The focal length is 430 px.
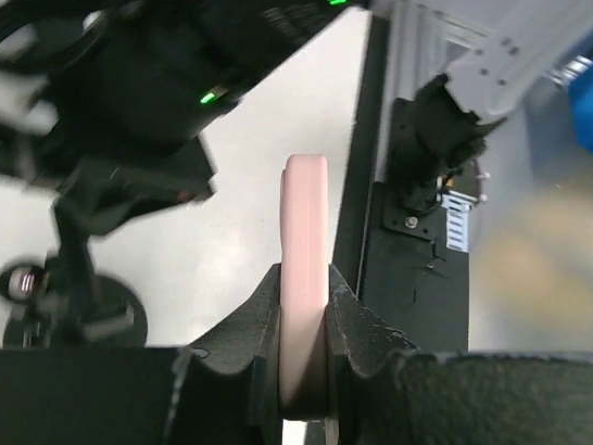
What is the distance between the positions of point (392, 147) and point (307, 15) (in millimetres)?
416

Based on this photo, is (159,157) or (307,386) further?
(159,157)

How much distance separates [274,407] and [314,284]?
31 mm

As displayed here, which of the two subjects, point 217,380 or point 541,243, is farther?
point 541,243

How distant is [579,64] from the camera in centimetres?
67.5

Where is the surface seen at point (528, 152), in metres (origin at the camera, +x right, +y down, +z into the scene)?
(0.340, -0.103, 0.610)

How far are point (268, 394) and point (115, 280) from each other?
1.151 feet

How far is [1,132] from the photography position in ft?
0.468

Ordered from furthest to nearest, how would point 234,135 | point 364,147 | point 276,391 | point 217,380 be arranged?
point 364,147, point 234,135, point 276,391, point 217,380

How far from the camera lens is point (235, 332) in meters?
0.087

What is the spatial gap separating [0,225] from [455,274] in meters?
0.473

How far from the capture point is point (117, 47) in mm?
146

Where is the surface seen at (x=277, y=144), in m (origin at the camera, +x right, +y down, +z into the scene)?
(-0.022, -0.092, 0.506)

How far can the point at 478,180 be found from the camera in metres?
0.559

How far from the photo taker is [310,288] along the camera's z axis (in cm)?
10.8

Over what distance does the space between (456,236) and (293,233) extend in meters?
0.452

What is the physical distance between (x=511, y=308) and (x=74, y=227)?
1.558ft

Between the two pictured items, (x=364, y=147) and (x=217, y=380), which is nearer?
(x=217, y=380)

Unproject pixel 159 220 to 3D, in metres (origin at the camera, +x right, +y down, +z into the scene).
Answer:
(-0.138, -0.002, 0.434)

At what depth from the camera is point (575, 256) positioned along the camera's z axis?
1.833 feet

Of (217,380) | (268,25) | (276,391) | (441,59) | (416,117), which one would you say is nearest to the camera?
(217,380)

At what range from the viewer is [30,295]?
24.1 centimetres

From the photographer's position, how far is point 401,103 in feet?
1.880
